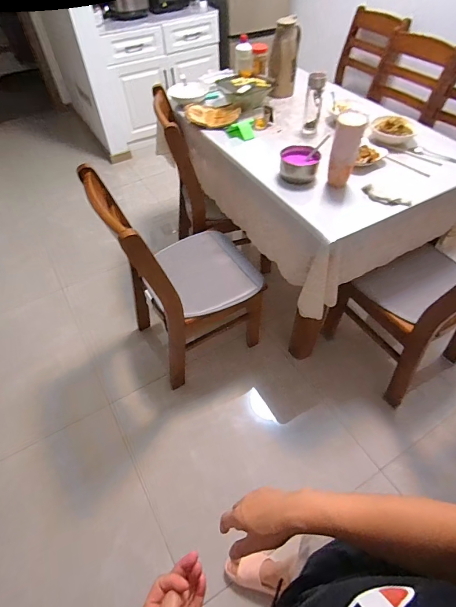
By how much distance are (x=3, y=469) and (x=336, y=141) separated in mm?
1686

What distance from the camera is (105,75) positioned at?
2.393m

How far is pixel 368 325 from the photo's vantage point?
4.604ft

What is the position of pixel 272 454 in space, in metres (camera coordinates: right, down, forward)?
(0.190, 0.639, 1.436)

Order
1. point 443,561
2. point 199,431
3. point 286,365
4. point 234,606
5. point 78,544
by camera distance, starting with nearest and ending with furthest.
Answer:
point 443,561 → point 234,606 → point 78,544 → point 199,431 → point 286,365

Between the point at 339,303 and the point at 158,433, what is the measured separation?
936 millimetres

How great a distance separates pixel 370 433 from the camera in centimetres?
145.1

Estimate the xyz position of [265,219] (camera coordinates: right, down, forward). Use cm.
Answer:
(13.8, -30.9, 128.7)

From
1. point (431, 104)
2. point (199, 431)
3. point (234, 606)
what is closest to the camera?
point (234, 606)

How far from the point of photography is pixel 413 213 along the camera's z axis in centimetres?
117.2

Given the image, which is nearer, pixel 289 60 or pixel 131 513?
pixel 131 513

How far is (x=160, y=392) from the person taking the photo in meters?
1.504

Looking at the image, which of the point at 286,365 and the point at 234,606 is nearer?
the point at 234,606

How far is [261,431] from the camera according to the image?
1.479 metres

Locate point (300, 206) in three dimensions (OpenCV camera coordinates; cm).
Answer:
(25.4, -34.0, 121.6)

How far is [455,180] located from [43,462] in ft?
6.161

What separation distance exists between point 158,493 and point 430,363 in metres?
1.318

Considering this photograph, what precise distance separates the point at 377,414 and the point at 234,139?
4.392ft

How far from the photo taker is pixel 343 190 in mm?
1186

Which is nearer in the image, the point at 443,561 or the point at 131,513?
the point at 443,561

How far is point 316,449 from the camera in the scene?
56.49 inches

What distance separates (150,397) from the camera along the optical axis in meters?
1.486

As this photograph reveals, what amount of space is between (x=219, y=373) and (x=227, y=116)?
1120 millimetres
